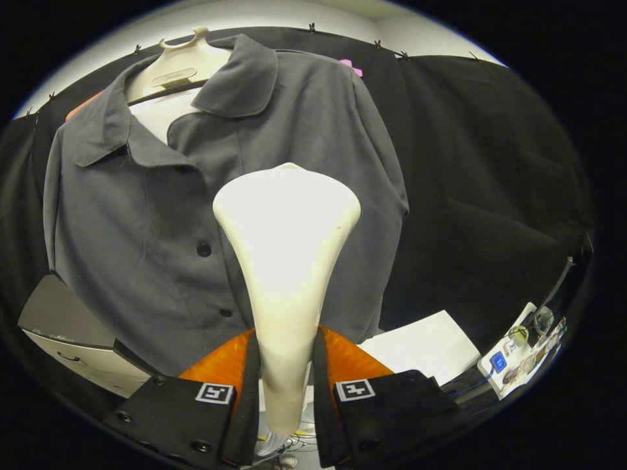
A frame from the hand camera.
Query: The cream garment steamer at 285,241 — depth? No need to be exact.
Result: 117 mm.
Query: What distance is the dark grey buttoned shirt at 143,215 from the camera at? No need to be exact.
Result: 163 mm.
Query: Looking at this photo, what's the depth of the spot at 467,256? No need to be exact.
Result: 811 mm.
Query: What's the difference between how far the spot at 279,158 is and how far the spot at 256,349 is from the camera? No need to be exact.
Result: 91 mm.
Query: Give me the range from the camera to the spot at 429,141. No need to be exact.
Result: 850 mm.
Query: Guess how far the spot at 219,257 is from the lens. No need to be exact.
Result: 206 mm.
